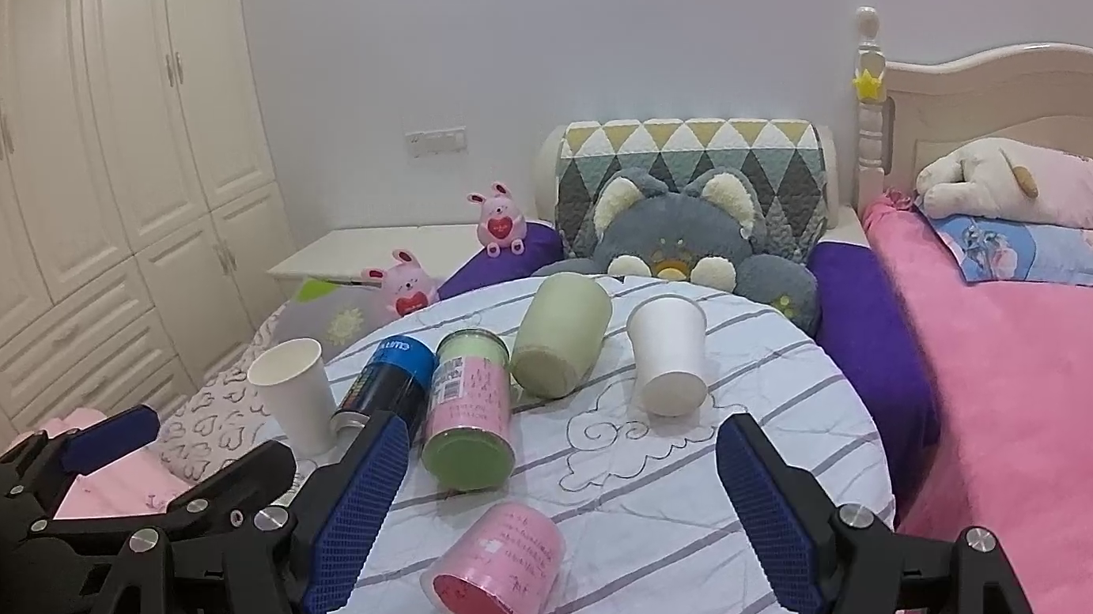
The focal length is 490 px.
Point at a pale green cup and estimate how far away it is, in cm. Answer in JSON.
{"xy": [557, 345], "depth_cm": 40.7}
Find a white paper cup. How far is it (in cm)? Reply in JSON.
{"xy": [667, 327], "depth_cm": 39.5}
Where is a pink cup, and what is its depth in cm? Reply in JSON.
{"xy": [496, 577], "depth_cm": 21.5}
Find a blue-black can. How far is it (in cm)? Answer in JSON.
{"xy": [395, 381], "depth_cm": 38.7}
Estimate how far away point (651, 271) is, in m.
1.01
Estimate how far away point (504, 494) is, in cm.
33.4
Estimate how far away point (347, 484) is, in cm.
8.5
